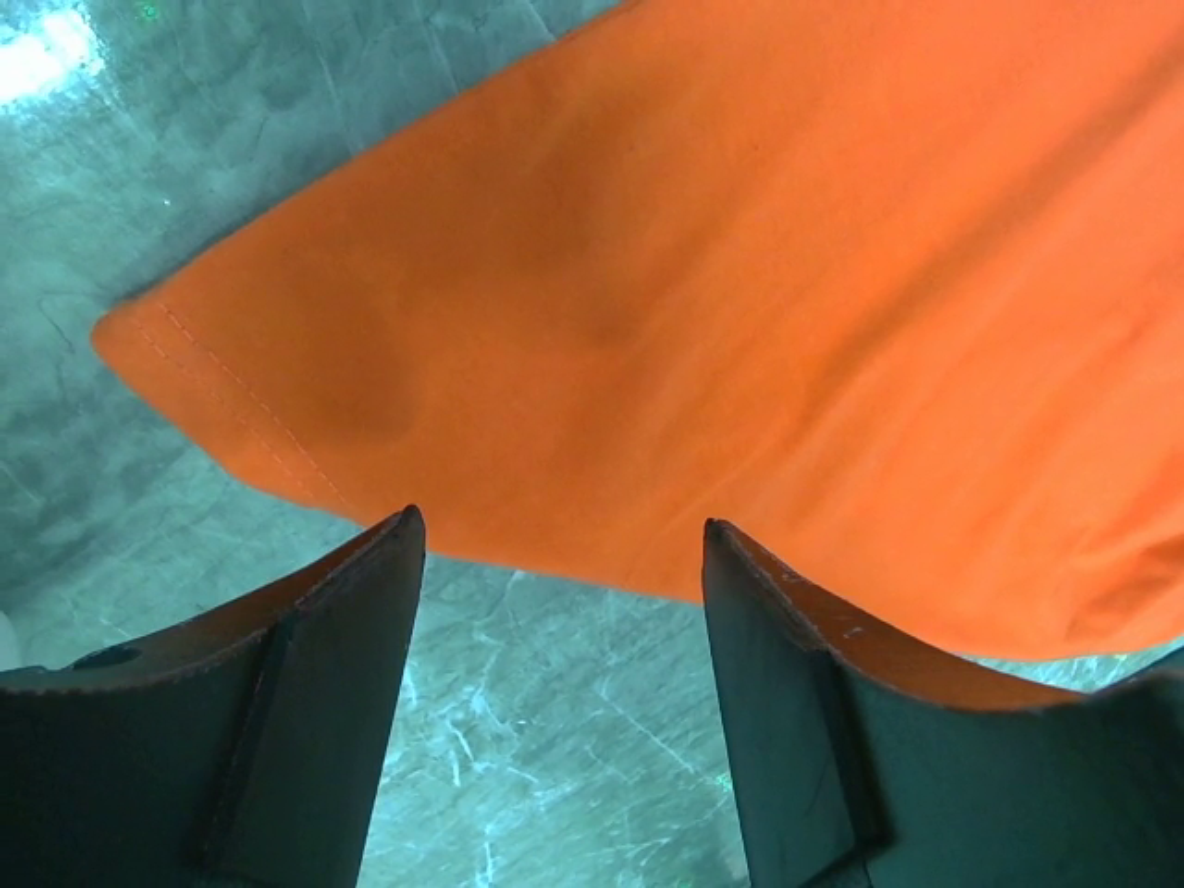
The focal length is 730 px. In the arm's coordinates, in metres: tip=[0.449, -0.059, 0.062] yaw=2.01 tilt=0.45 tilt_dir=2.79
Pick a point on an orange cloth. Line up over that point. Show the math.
Orange cloth: pixel (816, 272)
Going straight down, the gripper lands at: (506, 418)
Gap right in the picture ≈ 0.087 m
Gap up in the picture ≈ 0.031 m
Picture right, in the arm's axes = (cos(yaw), sin(yaw)) = (cos(2.01), sin(2.01)) = (-0.425, 0.905)
Picture up, in the arm's axes = (-sin(yaw), cos(yaw)) = (-0.905, -0.425)
Move = gap right * picture right + gap up * picture up = 0.087 * (-0.425, 0.905) + 0.031 * (-0.905, -0.425) = (-0.065, 0.066) m
New position = tip + move = (0.449, -0.059) + (-0.065, 0.066) = (0.384, 0.007) m
Length of the move = sqrt((-0.065)^2 + 0.066^2) = 0.093 m
Already lined up (within 0.02 m)? 0.093 >= 0.02, so no
